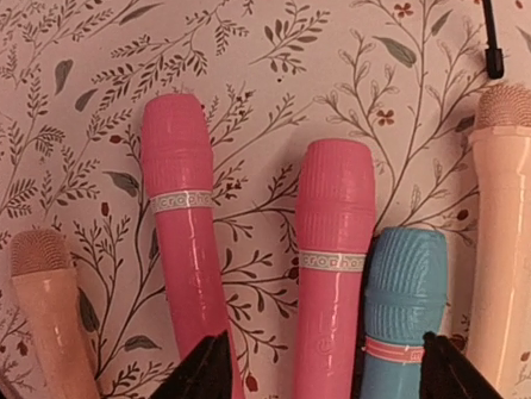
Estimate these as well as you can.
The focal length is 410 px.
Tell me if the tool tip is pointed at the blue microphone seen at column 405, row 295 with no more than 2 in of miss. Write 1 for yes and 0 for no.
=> 0
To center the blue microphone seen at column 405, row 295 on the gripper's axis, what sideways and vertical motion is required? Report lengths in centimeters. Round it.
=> right 4 cm, down 6 cm
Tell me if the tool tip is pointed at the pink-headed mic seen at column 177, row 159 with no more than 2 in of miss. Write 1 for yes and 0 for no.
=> 0
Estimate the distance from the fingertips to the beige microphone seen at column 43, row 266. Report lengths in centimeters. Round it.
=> approximately 20 cm
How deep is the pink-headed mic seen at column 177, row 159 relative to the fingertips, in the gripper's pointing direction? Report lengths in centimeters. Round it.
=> approximately 13 cm
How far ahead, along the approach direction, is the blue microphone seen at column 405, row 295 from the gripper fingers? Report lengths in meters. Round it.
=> approximately 0.08 m
